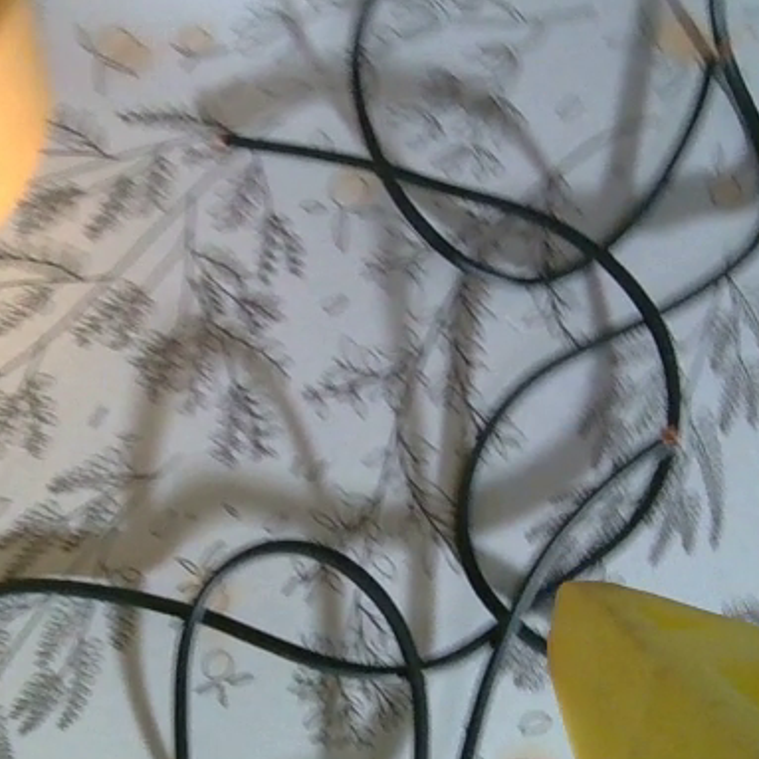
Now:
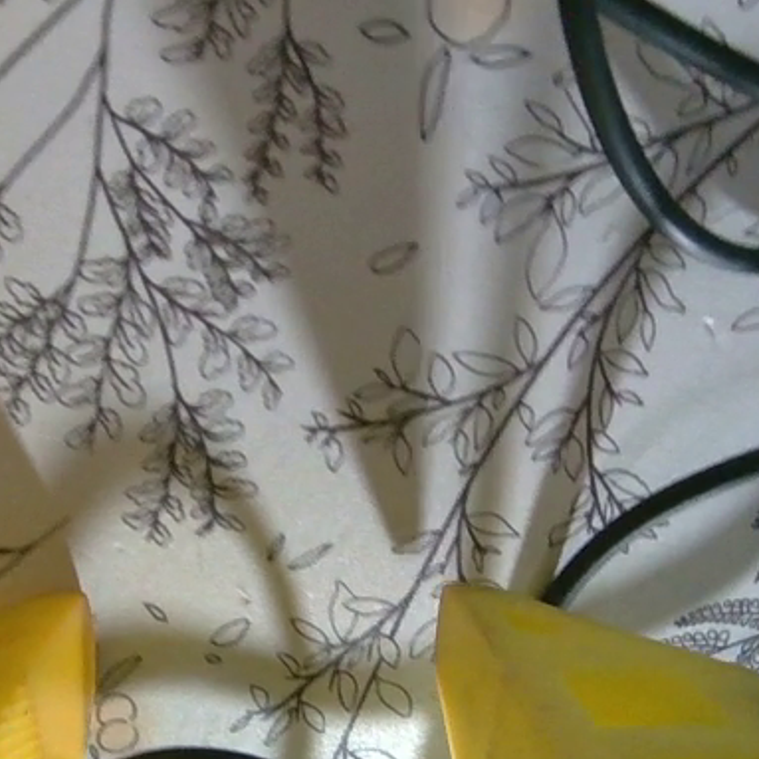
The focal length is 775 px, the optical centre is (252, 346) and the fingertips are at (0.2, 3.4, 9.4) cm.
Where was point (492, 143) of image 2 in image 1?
[373, 247]
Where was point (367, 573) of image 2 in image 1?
[351, 479]
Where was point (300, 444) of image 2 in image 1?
[302, 405]
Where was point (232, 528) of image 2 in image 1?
[272, 455]
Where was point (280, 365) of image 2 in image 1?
[288, 364]
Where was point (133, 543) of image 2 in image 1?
[217, 468]
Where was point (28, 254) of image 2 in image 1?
[158, 318]
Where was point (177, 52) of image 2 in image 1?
[221, 225]
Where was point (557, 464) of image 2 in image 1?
[448, 406]
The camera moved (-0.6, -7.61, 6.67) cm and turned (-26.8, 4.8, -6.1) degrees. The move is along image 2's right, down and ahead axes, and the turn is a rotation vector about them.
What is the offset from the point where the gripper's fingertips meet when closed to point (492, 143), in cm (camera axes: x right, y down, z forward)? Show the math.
In image 1: (373, 247)
Lens distortion: small
Without the rotation = (373, 247) rotated by (26.8, -4.8, 6.1) degrees = (356, -160)
Disparity in y = -160 − 143 = -303 px
Pixels from centre = -160 − 346 = -506 px
Depth = (focal length × move down − pixels from centre × move ahead) / disparity = (775 × (-7.61) − (-506) × 6.67) / (-303) = (-5897.75 − (-3375.02)) / (-303) = -2522.73 / (-303) = 8.3 cm
Right of the camera = (x − centre x) × depth / focal length = (492 − 252) × 8.3 / 775 = 2.6 cm
Down from the camera = (y − centre y) × depth / focal length = (143 − 346) × 8.3 / 775 = -2.2 cm
Offset = (right, down, depth) − fingertips = (2.6, -2.2, 8.3) − (0.2, 3.4, 9.4) = (2.4, -5.6, -1.1) cm
Between the fingers? no
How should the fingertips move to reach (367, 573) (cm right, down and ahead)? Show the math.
In image 1: (351, 479)
Lens distortion: small
Without the rotation = (351, 479) rotated by (26.8, -4.8, 6.1) degrees = (291, 116)
Disparity in y = 116 − 573 = -457 px
Pixels from centre = 116 − 346 = -230 px
Depth = (focal length × move down − pixels from centre × move ahead) / disparity = (775 × (-7.61) − (-230) × 6.67) / (-457) = (-5897.75 − (-1534.1)) / (-457) = -4363.65 / (-457) = 9.5 cm
Right of the camera = (x − centre x) × depth / focal length = (367 − 252) × 9.5 / 775 = 1.4 cm
Down from the camera = (y − centre y) × depth / focal length = (573 − 346) × 9.5 / 775 = 2.8 cm
Offset = (right, down, depth) − fingertips = (1.4, 2.8, 9.5) − (0.2, 3.4, 9.4) = (1.2, -0.6, 0.1) cm
Between the fingers? yes
